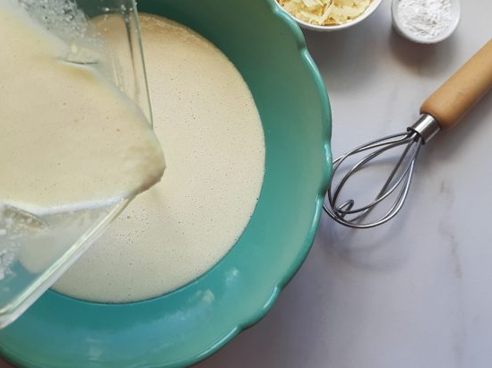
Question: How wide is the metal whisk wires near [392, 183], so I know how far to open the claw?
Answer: 0.053 m.

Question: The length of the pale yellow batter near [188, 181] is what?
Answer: 0.209 m.

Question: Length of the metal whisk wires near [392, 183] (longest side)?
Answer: 0.104 m.

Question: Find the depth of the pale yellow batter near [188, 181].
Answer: 0.711 m.

